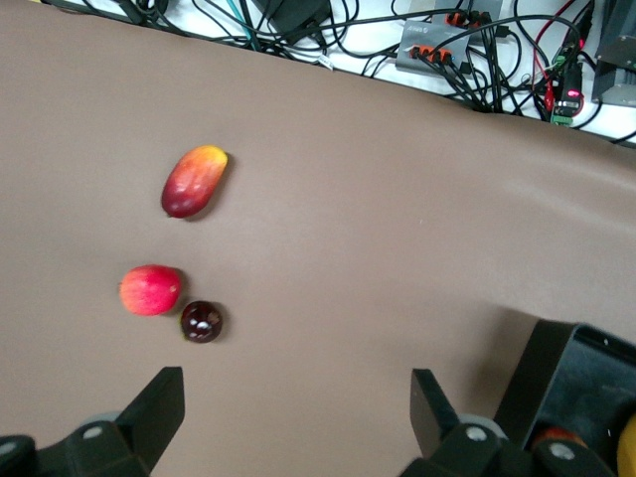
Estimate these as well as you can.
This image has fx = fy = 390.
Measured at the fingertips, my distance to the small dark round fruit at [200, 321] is 40.6 centimeters.
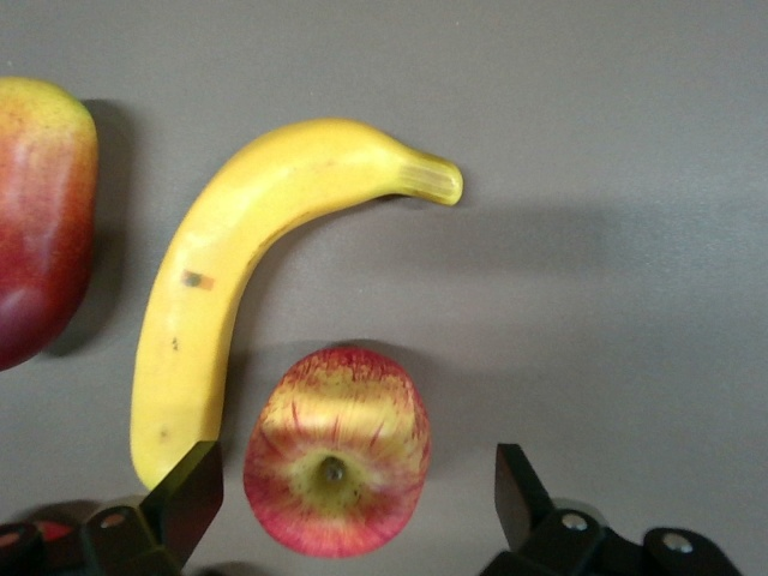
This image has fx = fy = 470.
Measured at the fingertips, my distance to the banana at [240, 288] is 8.5 centimeters.
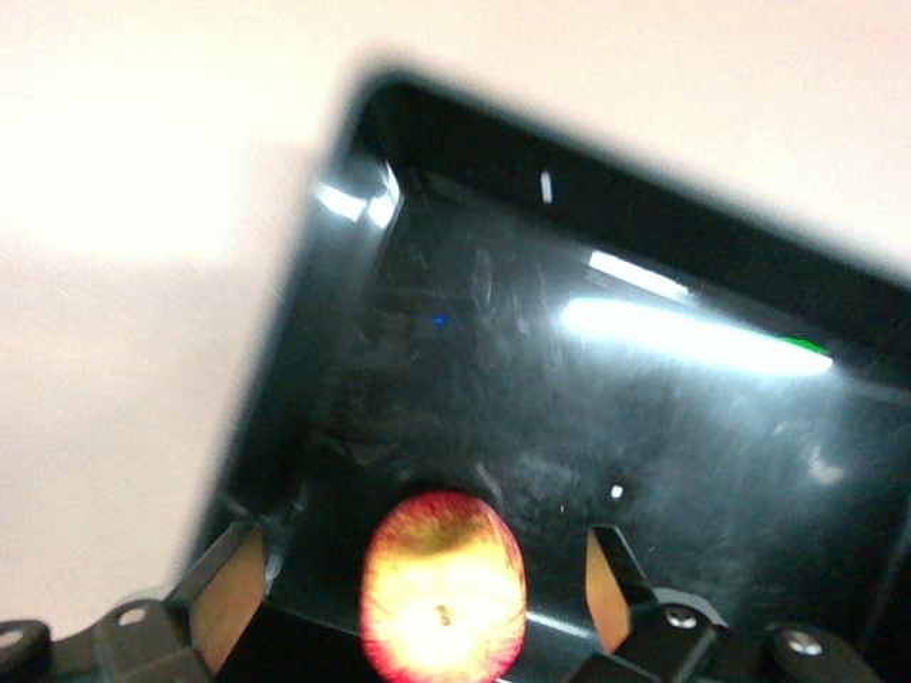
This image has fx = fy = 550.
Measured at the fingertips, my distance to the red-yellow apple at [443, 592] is 5.0 centimeters.
